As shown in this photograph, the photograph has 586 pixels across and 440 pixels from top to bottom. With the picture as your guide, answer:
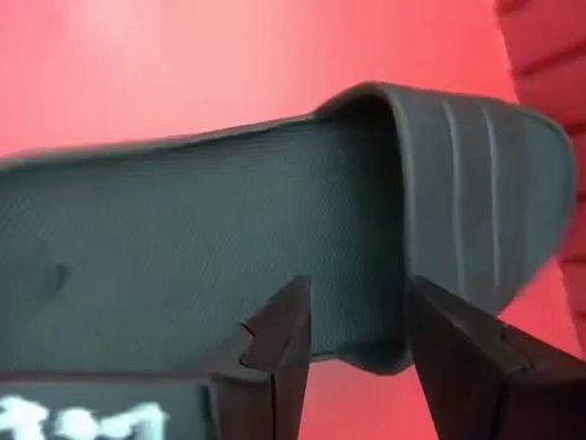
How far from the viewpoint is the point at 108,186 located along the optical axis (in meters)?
0.134

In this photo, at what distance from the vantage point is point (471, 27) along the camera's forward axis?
17.3 centimetres

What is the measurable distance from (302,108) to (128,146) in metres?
0.065

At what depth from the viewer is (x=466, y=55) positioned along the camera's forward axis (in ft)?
0.569

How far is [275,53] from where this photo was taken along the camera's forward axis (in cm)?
15.2

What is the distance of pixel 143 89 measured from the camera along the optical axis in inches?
5.54

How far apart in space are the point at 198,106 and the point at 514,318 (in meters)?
0.177

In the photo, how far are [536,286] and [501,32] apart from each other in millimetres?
127

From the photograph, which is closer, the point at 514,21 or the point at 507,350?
the point at 507,350

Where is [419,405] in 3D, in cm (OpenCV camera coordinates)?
(5.9, 8.7, 18.0)

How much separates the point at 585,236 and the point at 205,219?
0.572 ft

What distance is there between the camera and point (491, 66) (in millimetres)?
178

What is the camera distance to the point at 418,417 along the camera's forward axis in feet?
0.591

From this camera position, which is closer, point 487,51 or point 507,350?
point 507,350

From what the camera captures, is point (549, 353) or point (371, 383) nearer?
point (549, 353)

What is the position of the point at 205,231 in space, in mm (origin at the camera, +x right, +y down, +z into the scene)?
(-31, 4, 142)

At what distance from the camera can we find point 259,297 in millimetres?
148

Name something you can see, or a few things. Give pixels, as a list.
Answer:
- strap (477, 183)
